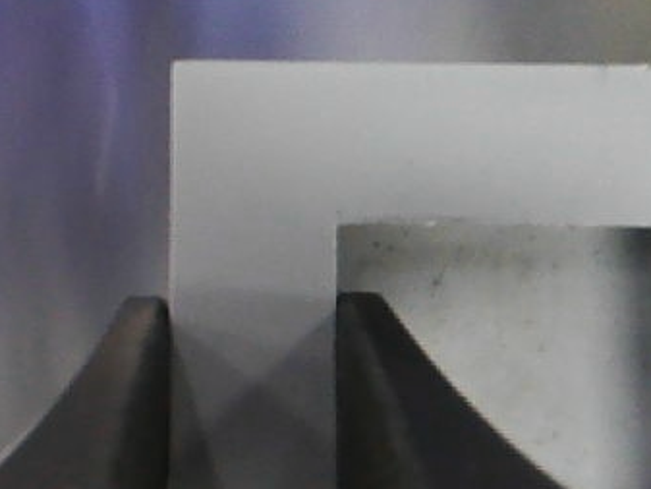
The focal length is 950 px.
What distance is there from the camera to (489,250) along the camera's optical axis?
0.470ft

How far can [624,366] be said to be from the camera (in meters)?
0.15

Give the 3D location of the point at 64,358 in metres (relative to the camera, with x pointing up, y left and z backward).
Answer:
(-0.034, 0.079, -0.289)

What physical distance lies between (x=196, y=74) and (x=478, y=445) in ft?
0.21

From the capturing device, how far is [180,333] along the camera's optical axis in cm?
12.3

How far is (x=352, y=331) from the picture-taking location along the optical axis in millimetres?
109

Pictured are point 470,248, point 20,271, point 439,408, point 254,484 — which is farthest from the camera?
point 20,271

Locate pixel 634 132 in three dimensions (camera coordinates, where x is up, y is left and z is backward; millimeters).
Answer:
(15, -42, -132)

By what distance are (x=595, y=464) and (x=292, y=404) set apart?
0.05 meters

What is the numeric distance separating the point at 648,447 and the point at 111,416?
8.7 centimetres

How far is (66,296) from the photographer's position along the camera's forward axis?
11.12 inches

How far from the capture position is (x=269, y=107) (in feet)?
0.42

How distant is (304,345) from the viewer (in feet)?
0.41

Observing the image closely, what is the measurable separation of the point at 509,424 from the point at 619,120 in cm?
4.6

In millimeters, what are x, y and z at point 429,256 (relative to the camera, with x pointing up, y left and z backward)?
(-2, -15, -142)

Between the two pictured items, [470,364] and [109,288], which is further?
[109,288]

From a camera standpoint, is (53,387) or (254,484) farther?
(53,387)

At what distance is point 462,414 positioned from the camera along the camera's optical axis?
9.3 centimetres

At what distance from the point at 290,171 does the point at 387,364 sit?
0.117 feet

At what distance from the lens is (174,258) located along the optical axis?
0.12 metres

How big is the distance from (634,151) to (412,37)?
0.20 m

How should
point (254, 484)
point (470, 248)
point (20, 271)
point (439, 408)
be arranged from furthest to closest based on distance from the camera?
1. point (20, 271)
2. point (470, 248)
3. point (254, 484)
4. point (439, 408)

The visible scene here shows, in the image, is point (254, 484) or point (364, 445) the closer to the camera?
point (364, 445)
